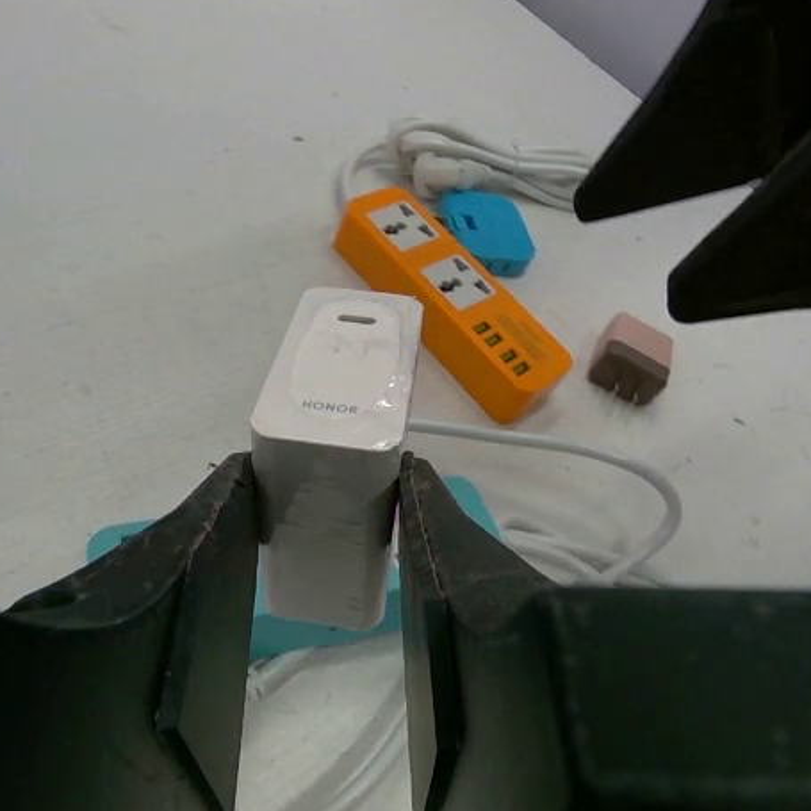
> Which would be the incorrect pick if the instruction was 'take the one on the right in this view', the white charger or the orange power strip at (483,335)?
The white charger.
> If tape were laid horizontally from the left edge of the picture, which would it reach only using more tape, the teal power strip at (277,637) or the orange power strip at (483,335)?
The orange power strip.
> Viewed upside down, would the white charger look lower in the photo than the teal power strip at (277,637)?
Yes.
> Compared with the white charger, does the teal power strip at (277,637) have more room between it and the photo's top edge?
Yes.
